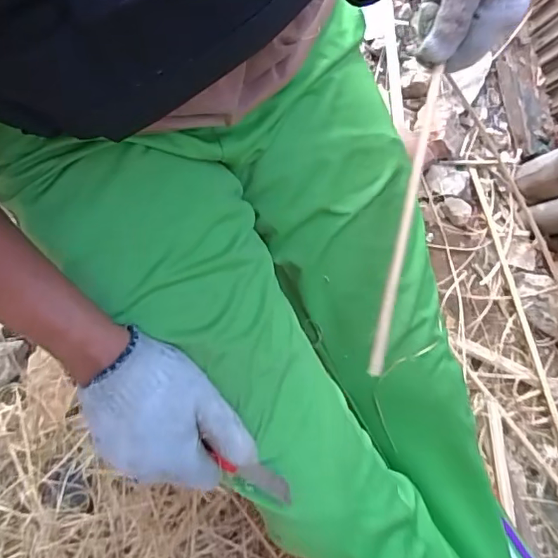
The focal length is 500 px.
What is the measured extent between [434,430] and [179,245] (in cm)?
34.1

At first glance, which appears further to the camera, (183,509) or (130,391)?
(183,509)

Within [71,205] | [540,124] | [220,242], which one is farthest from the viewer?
[540,124]

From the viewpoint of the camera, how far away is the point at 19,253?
34.5 centimetres

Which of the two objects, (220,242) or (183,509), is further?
(183,509)

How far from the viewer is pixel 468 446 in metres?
0.587

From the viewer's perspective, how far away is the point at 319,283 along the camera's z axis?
528 mm

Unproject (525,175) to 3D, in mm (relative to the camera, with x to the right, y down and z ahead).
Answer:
(388, -177, 824)

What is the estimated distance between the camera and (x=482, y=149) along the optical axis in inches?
33.32

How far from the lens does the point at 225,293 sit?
0.434 meters

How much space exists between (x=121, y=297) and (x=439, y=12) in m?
0.379

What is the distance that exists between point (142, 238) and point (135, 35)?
0.207 metres

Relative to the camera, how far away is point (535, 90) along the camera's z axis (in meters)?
0.832

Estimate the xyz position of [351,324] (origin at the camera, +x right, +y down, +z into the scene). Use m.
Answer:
(0.071, 0.039, 0.550)

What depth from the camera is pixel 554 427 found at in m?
0.836

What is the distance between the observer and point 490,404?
2.607 ft

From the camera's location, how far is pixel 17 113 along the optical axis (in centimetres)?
23.4

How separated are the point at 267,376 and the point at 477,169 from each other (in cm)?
59.1

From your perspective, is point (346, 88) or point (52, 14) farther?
point (346, 88)

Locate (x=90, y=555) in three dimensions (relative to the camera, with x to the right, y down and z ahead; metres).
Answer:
(-0.229, 0.314, 0.641)

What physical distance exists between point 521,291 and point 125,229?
0.669 metres

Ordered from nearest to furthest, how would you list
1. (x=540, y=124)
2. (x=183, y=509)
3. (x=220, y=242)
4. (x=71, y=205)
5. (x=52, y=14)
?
(x=52, y=14), (x=71, y=205), (x=220, y=242), (x=183, y=509), (x=540, y=124)

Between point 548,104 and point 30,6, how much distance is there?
873 millimetres
